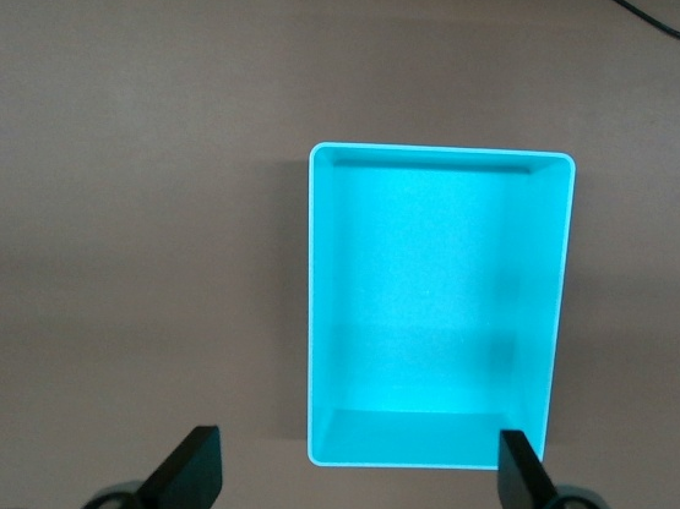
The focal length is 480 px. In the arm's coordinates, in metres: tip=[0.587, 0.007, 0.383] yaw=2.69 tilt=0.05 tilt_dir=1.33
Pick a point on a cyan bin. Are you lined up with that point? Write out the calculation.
Cyan bin: pixel (316, 315)
Spot straight below the gripper: (378, 272)
Error right in the image ≈ -0.054 m
Error up in the image ≈ -0.024 m
Image right, in the arm's axes = (cos(yaw), sin(yaw)) = (cos(2.69), sin(2.69)) = (-0.900, 0.436)
Image up, in the arm's axes = (-sin(yaw), cos(yaw)) = (-0.436, -0.900)
Move = error right × image right + error up × image up = -0.054 × (-0.900, 0.436) + (-0.024) × (-0.436, -0.900) = (0.059, -0.002) m
Goal = tip + move = (0.587, 0.007) + (0.059, -0.002) = (0.646, 0.005) m
Length of the move = √(0.059² + (-0.002)²) = 0.059 m
Lined up (within 0.02 m)? 0.059 ≥ 0.02, so no
